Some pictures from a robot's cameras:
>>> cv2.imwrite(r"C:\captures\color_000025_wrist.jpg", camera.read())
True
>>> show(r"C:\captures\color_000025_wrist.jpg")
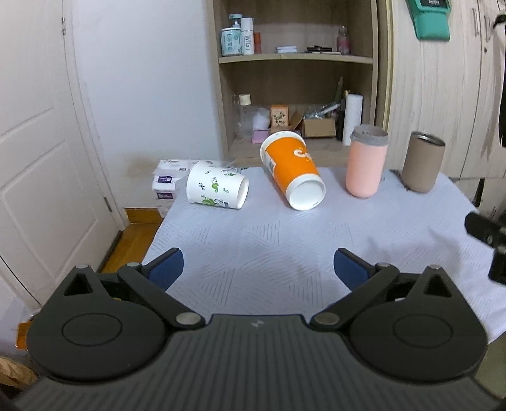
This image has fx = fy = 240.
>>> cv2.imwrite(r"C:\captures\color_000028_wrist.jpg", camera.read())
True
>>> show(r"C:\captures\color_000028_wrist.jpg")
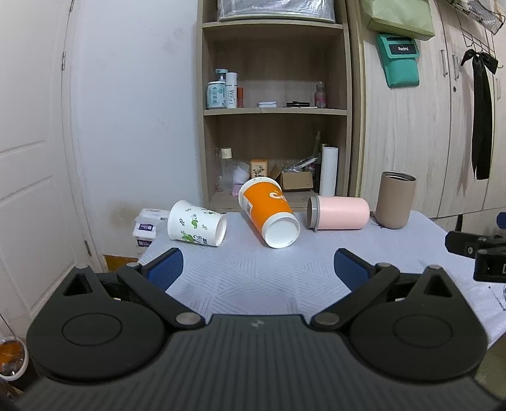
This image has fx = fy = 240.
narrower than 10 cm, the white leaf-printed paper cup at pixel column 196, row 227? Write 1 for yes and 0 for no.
1
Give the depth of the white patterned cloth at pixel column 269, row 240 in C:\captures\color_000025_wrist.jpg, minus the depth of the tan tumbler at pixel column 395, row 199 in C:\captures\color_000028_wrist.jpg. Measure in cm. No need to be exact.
-9
